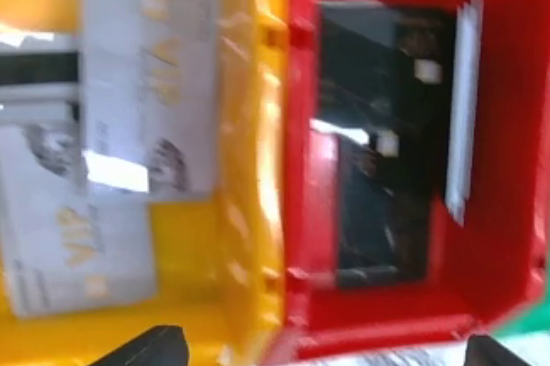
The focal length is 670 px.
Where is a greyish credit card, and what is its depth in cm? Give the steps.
Pixel: (73, 255)
Endpoints: (48, 101), (86, 308)
Apparent size = sqrt((86 - 48)**2 + (308 - 101)**2) = 210 px
Real size ~ 9.1 cm
Depth = focal length * real size / apparent size = 670 * 9.1 / 210 = 29.0 cm
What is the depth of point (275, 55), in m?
0.23
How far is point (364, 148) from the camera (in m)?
0.32
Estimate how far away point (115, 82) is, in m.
0.26
